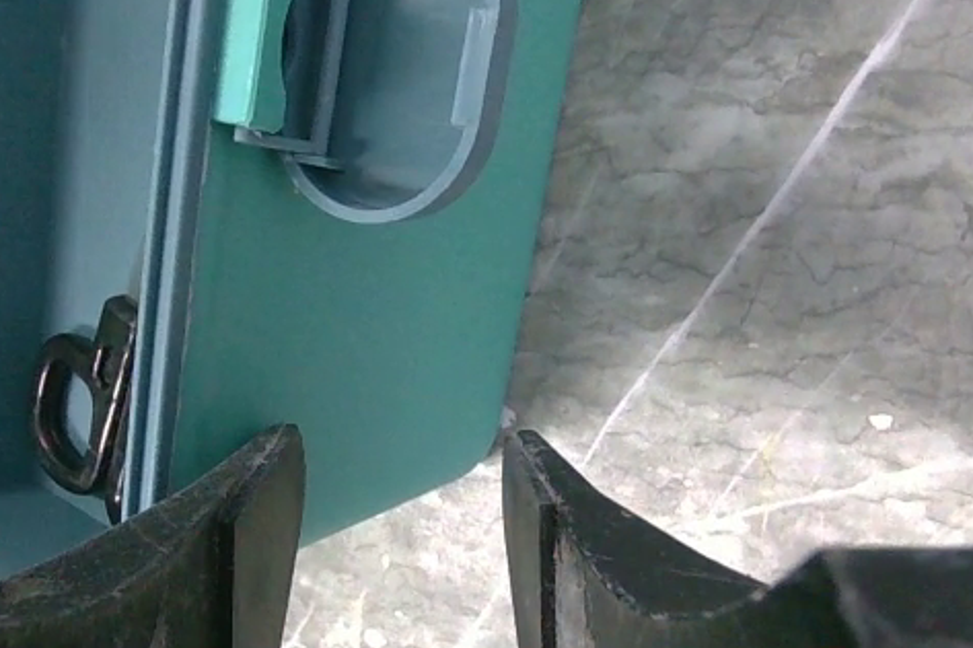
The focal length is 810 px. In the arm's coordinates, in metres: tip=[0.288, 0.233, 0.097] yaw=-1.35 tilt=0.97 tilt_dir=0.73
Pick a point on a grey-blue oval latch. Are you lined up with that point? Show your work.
Grey-blue oval latch: at (369, 21)
Spot straight below the gripper: (606, 386)
Offset right in the image: about 0.001 m
Offset up in the image: about 0.070 m
Image right, in the arm's axes = (cos(yaw), sin(yaw)) = (cos(-1.35), sin(-1.35)) = (0.219, -0.976)
Image up, in the arm's axes = (-sin(yaw), cos(yaw)) = (0.976, 0.219)
Move = offset right * image right + offset up * image up = 0.001 * (0.219, -0.976) + 0.070 * (0.976, 0.219) = (0.069, 0.014) m
Target = tip + move = (0.288, 0.233) + (0.069, 0.014) = (0.357, 0.247) m
Length of the move = sqrt(0.069^2 + 0.014^2) = 0.070 m
Lined up (within 0.02 m)? 0.070 >= 0.02, so no
